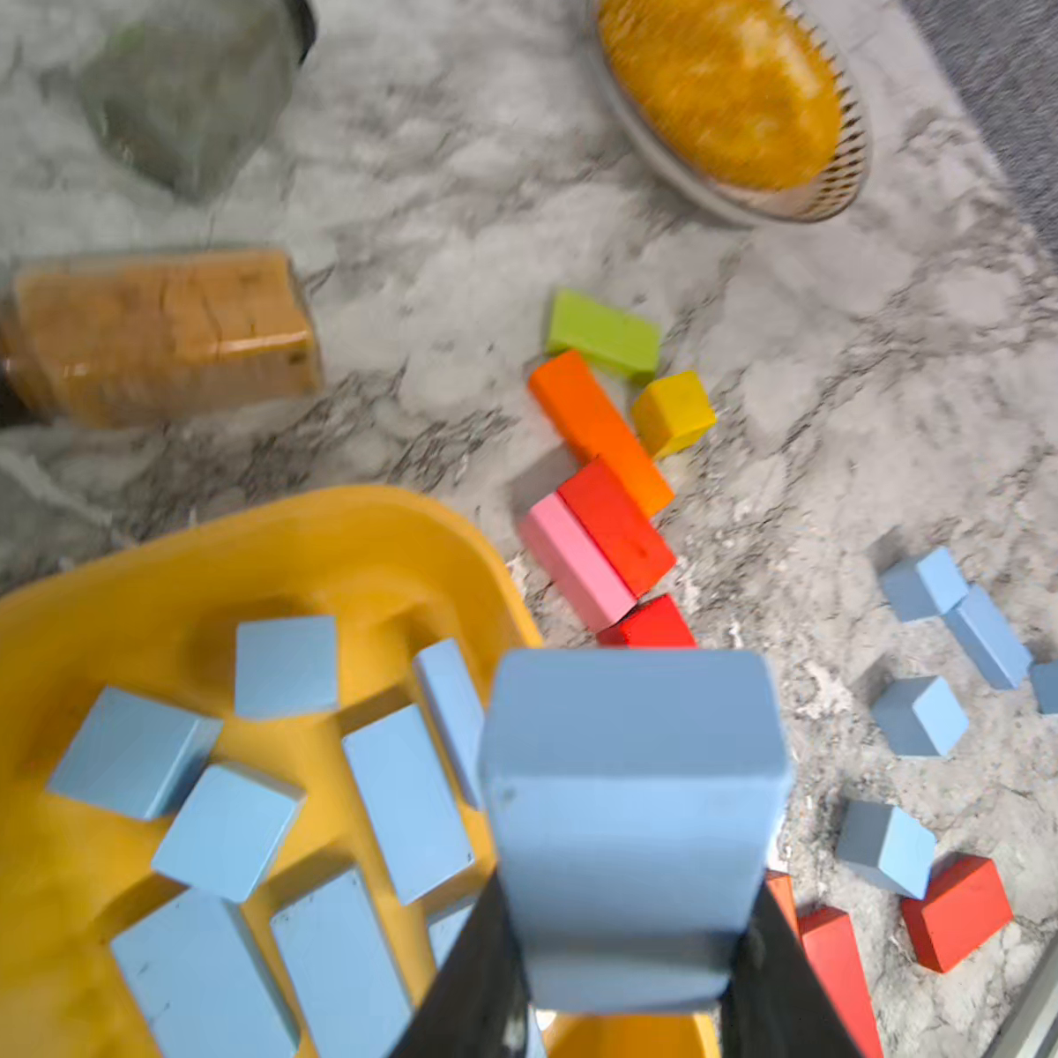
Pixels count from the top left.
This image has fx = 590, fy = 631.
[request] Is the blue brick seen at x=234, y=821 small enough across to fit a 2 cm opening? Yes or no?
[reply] no
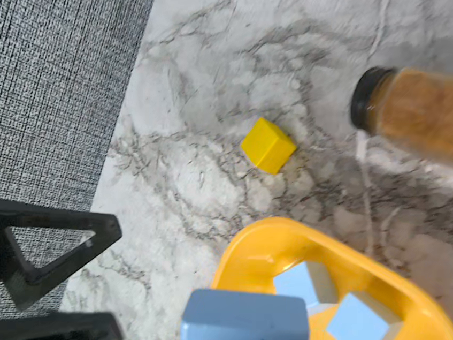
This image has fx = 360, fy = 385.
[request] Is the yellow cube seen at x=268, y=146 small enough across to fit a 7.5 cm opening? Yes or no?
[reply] yes
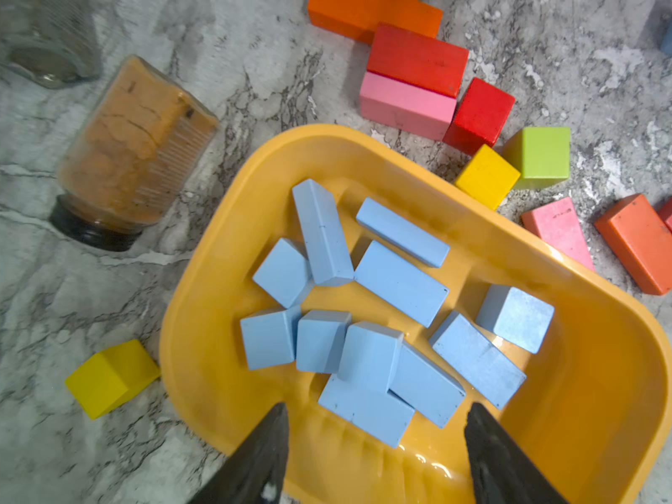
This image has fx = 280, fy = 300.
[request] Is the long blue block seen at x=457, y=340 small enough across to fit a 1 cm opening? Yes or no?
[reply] no
